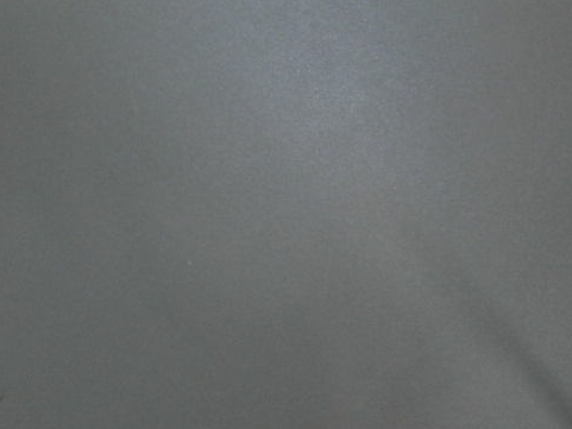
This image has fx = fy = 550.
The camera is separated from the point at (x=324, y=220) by 215 mm.
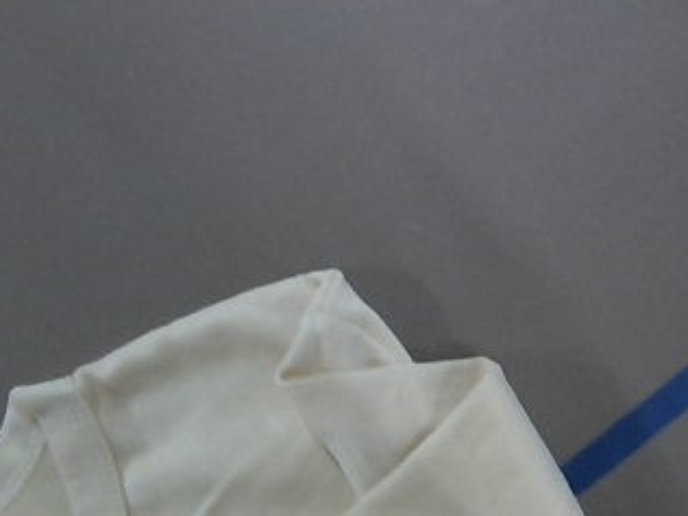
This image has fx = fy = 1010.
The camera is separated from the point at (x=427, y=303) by 314 mm.
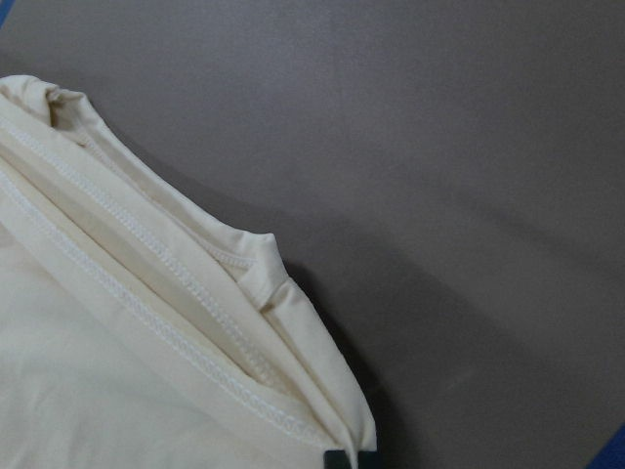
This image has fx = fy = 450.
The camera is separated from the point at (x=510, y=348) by 177 mm.
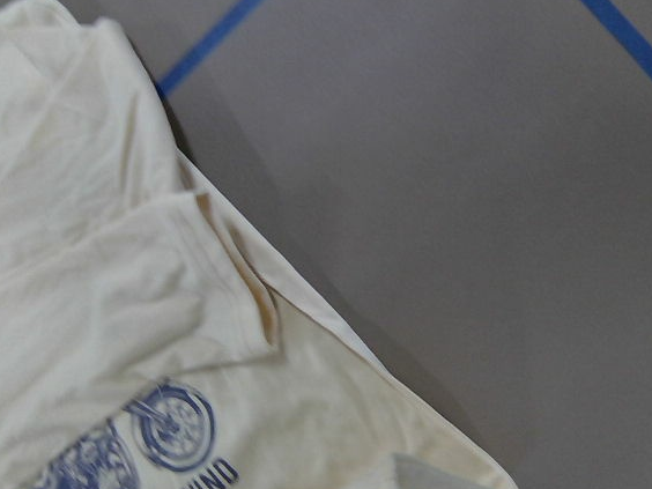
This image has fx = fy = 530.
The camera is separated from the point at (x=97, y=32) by 303 mm.
